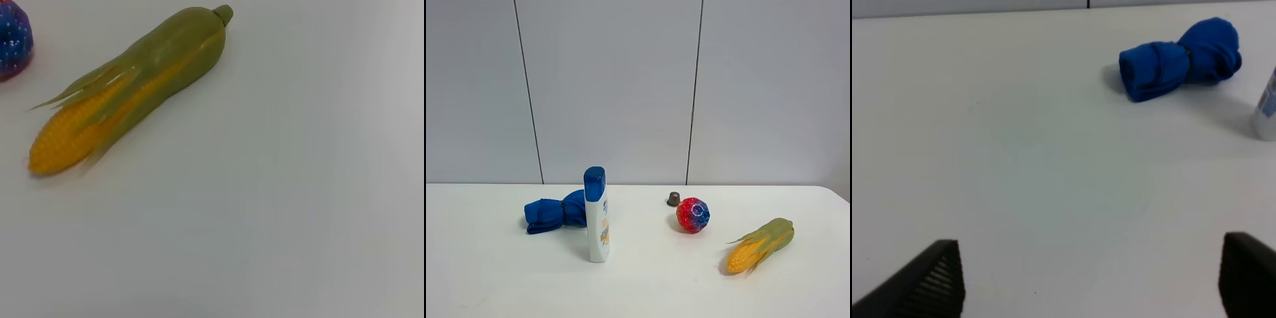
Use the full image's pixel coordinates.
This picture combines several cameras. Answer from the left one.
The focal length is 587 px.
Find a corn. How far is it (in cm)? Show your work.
Position in the image: (127, 86)
Endpoints: (29, 156), (227, 25)
Size in the image = √((227 - 29)² + (156 - 25)²) = 237 px
Real size ≈ 17.7 cm
Depth = focal length · real size / size in the image = 587 · 17.7 / 237 = 43.8 cm
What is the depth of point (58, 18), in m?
0.527
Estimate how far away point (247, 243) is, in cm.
37.1
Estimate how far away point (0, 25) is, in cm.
44.5
